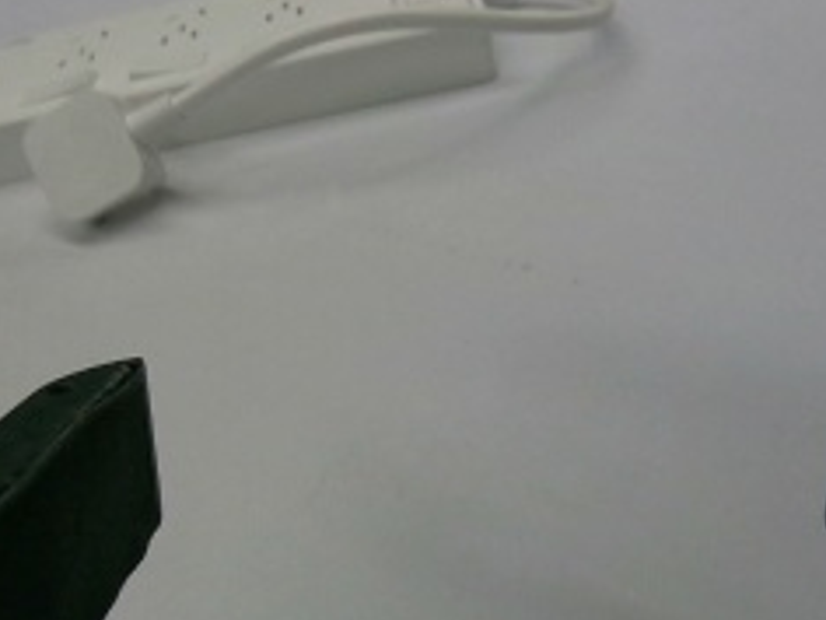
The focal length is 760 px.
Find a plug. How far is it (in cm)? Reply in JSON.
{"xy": [96, 169], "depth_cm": 24.7}
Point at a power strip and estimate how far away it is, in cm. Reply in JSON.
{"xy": [138, 54], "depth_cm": 30.1}
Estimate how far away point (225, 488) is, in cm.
17.1
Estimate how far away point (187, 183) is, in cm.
27.2
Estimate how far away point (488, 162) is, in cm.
24.6
